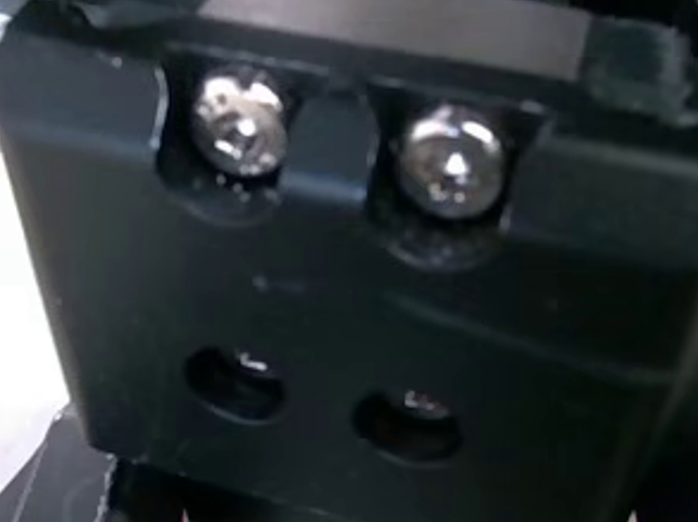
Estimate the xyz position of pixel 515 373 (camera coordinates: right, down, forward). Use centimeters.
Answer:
(0.9, 0.6, 5.0)

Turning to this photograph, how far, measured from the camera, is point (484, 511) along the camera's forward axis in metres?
0.055

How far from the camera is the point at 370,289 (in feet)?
0.162

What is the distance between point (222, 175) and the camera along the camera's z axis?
51mm

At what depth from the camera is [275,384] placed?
55 millimetres

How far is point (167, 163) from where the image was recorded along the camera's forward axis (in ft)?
0.162

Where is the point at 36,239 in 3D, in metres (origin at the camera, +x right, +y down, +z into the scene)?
(-0.017, -0.001, 0.052)

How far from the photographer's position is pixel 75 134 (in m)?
0.049

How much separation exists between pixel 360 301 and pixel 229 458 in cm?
1.5

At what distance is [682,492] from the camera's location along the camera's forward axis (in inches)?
2.90

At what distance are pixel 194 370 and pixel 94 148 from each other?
1.4cm

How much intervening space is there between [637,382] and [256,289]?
0.021m

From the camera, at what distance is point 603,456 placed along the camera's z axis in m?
0.051

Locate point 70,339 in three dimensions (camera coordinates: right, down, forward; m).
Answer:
(-0.016, 0.005, 0.055)

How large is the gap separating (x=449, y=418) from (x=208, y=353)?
15mm

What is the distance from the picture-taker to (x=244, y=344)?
52mm
